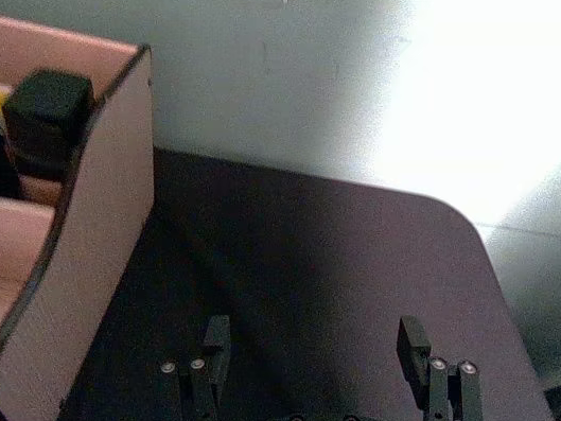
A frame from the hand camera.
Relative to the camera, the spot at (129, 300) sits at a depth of 28 cm.
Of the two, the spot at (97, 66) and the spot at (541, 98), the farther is the spot at (541, 98).
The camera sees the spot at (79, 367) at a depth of 25 cm.
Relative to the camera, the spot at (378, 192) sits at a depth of 42 cm.
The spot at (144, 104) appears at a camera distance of 27 cm.
